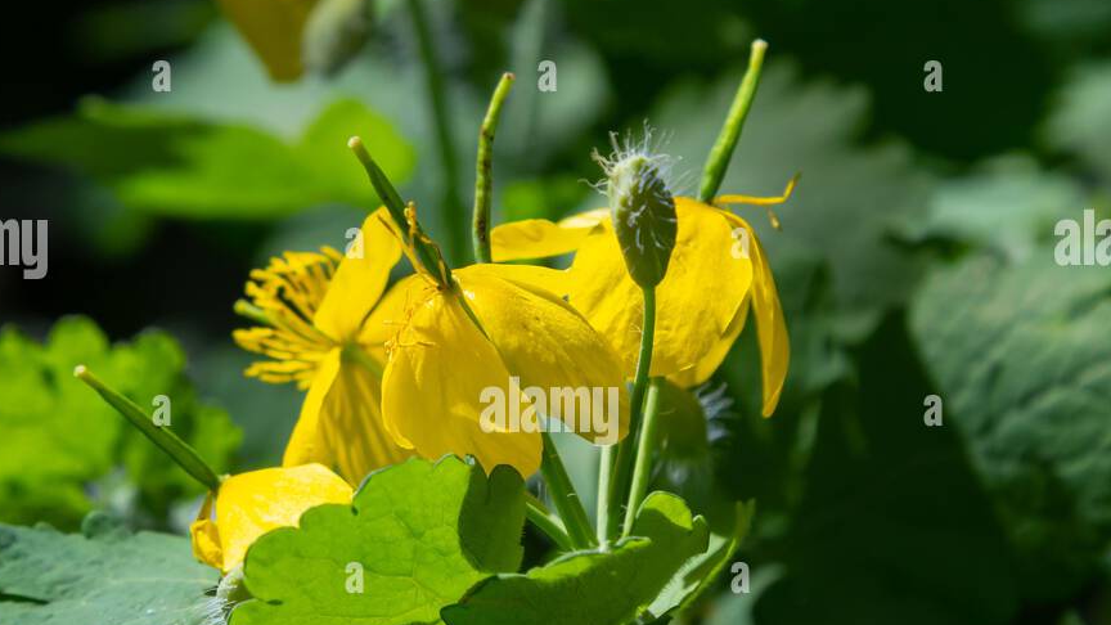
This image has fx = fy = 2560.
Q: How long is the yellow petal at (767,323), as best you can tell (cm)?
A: It measures roughly 1.4 centimeters.
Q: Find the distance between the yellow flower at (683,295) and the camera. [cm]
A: I'd say 18.6 centimeters.
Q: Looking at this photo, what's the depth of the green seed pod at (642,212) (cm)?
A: Close to 17.6 centimeters.
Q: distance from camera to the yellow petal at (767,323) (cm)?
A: I'd say 18.6 centimeters.
